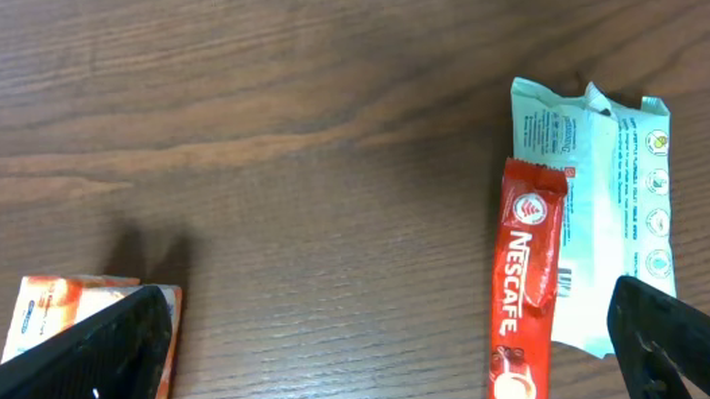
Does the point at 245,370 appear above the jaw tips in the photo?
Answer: no
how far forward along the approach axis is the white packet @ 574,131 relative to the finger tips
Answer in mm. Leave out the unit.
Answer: 133
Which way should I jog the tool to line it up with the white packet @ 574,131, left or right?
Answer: right
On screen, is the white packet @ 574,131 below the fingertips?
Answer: no
